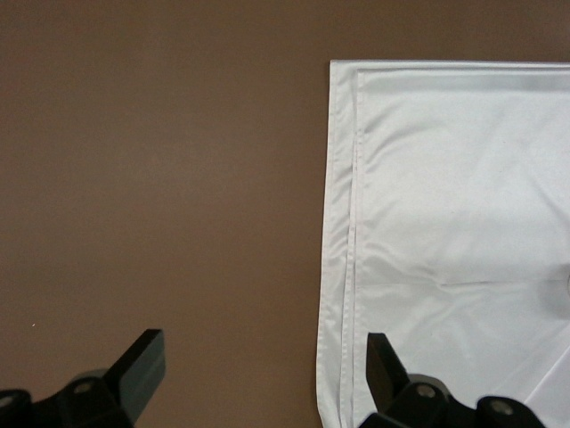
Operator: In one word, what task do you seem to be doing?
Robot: Folding
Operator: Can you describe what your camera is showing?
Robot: A piece of smooth, shiny white fabric lies folded on a plain brown surface, with two black gripper fingers reaching in from the bottom edge.
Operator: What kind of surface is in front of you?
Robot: It is a plain brown surface.
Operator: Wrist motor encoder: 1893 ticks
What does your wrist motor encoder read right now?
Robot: 1893 ticks
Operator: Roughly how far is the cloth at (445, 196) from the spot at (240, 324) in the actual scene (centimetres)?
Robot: Approx. 41.2cm
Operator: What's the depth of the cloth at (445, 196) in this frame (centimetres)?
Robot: Approx. 57.3cm
